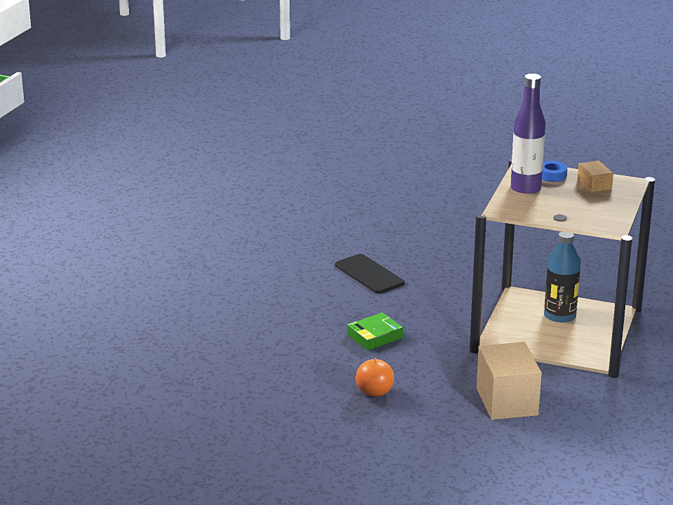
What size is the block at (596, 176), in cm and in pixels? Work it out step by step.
Real size ≈ 7.1 cm
Edge pixels: (578, 176), (613, 176)
Apparent size = 613 − 578 = 35 px
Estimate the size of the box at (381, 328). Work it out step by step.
Real size ≈ 9.5 cm
Edge pixels: (353, 338), (397, 323)
Apparent size = √((397 − 353)² + (338 − 323)²) = 46 px
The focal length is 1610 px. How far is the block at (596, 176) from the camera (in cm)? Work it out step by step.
Depth = focal length × real size ÷ apparent size = 1610 × 7.1 ÷ 35 = 326.6 cm
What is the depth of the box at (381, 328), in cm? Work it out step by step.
Depth = focal length × real size ÷ apparent size = 1610 × 9.5 ÷ 46 = 332.5 cm
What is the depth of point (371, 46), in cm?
468.6
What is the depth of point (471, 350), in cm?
318.0
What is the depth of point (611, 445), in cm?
290.3
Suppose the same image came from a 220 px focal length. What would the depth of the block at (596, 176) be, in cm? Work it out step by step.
Depth = focal length × real size ÷ apparent size = 220 × 7.1 ÷ 35 = 44.6 cm
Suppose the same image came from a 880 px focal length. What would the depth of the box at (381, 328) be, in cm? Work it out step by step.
Depth = focal length × real size ÷ apparent size = 880 × 9.5 ÷ 46 = 181.7 cm
